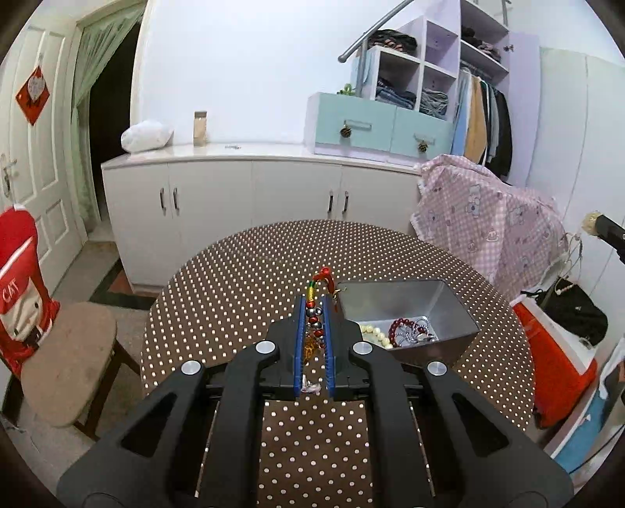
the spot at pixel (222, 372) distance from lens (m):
0.069
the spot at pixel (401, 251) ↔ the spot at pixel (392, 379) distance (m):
0.425
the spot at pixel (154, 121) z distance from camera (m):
1.006
